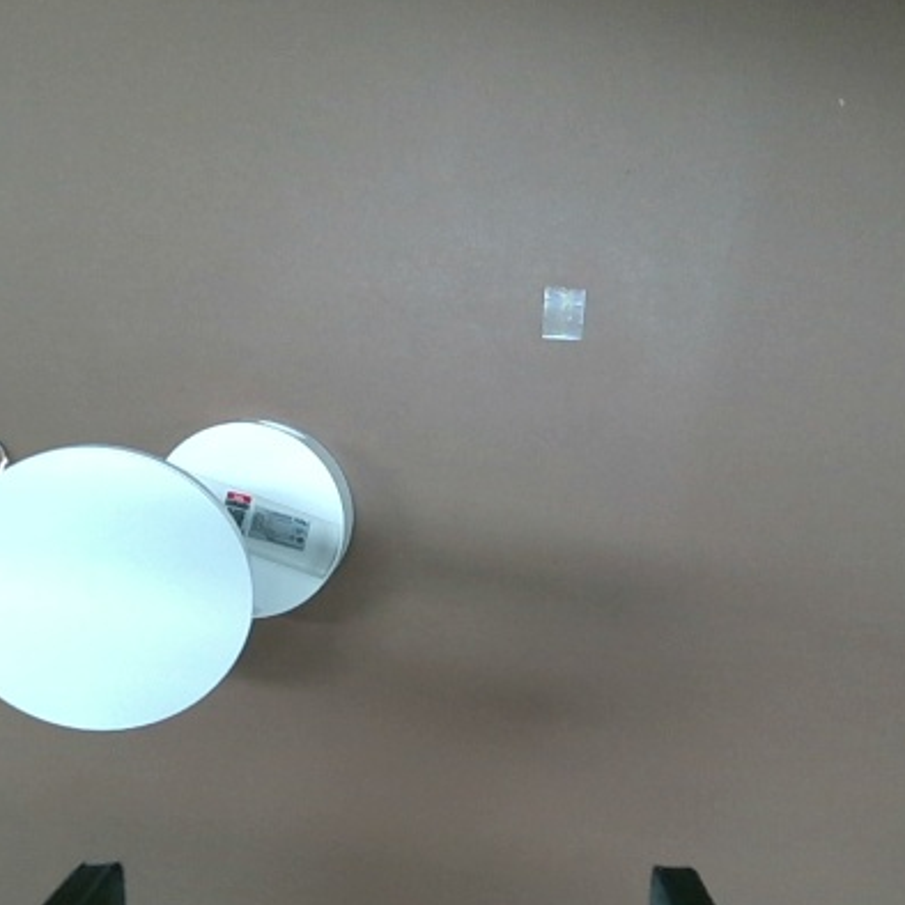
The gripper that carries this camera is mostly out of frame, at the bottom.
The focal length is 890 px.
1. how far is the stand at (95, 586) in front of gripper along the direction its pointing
Approx. 18.5 centimeters.
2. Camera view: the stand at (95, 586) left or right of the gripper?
Left, judging by the image.
